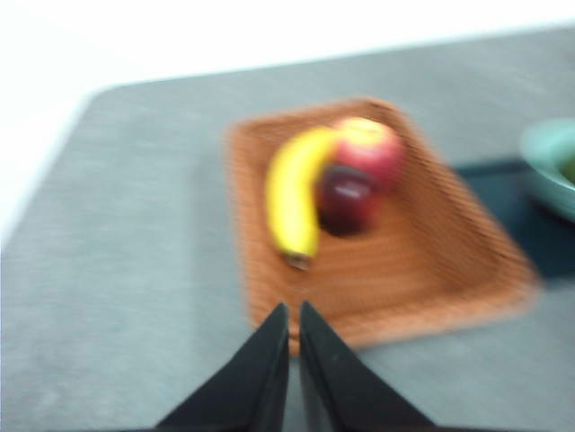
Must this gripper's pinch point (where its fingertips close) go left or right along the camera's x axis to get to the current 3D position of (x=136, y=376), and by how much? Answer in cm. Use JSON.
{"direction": "left", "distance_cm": 12.3}

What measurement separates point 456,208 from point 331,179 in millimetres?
108

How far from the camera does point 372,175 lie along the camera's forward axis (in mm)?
383

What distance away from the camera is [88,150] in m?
0.574

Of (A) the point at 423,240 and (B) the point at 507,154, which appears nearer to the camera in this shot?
(A) the point at 423,240

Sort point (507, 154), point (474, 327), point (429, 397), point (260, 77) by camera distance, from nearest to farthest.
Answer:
1. point (429, 397)
2. point (474, 327)
3. point (507, 154)
4. point (260, 77)

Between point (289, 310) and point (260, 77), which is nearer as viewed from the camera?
point (289, 310)

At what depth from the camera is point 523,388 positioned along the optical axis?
283mm

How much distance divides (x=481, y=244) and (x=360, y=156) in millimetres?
134

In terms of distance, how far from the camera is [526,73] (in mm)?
619

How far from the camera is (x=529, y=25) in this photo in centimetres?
74.2

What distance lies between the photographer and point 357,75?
665mm

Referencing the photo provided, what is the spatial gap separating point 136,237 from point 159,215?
0.036 metres

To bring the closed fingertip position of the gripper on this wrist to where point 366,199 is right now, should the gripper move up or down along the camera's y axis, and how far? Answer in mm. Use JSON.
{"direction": "up", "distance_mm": 45}

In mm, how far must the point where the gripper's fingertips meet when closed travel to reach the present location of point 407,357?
217

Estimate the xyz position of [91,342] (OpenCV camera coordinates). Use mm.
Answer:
(-170, 106, 344)

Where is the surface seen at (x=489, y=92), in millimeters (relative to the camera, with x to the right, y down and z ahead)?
(279, -177, 587)

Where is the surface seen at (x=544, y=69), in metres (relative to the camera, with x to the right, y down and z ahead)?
(0.380, -0.222, 0.621)

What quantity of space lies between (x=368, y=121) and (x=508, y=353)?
23.9 centimetres

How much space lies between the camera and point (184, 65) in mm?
718

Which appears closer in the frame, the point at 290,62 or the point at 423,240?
the point at 423,240

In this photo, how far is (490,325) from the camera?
12.64 inches

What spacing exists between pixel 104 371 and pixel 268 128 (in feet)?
0.957

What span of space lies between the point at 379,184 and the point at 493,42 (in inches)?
18.88

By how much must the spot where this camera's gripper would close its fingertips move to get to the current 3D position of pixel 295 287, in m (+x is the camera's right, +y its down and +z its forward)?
(0.000, 0.032, 0.229)

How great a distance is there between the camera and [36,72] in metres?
0.679

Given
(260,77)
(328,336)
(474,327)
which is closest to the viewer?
(328,336)
